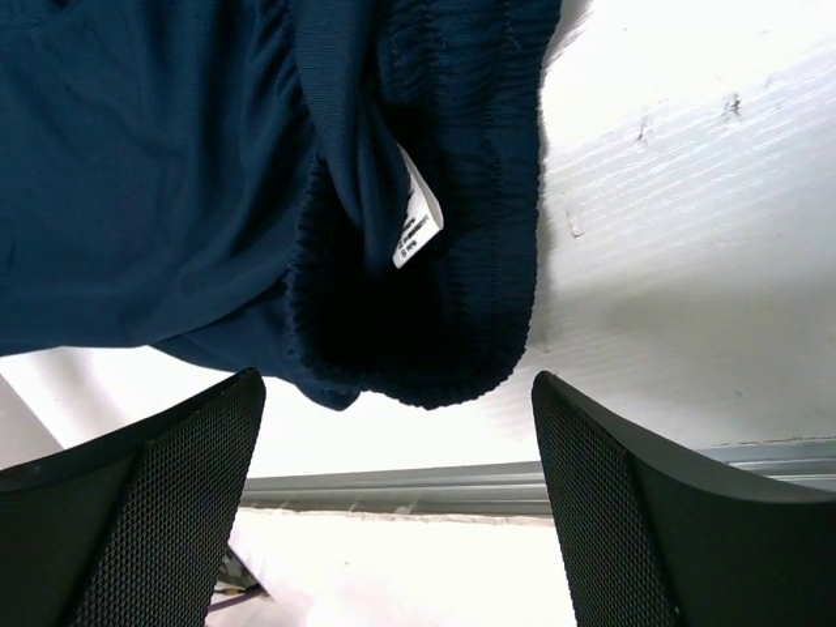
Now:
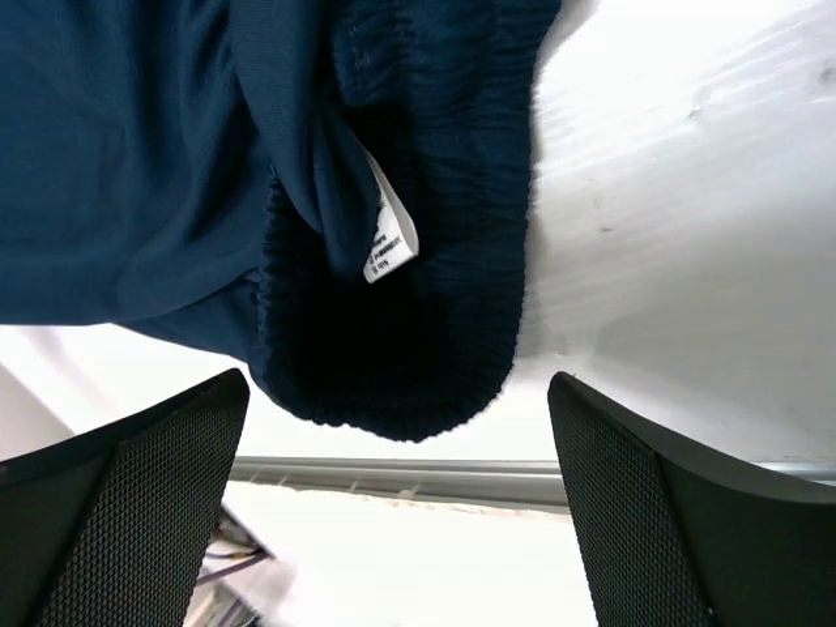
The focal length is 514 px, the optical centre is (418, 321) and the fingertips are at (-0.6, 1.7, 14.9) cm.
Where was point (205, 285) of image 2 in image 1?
[243, 292]
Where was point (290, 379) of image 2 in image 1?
[314, 352]
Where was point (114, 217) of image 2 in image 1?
[165, 241]
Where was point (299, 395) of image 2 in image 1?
[322, 366]
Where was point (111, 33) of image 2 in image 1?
[185, 71]
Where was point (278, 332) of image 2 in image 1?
[303, 302]
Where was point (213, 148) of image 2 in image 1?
[265, 163]
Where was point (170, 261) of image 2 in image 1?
[211, 273]
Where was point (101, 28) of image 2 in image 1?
[176, 69]
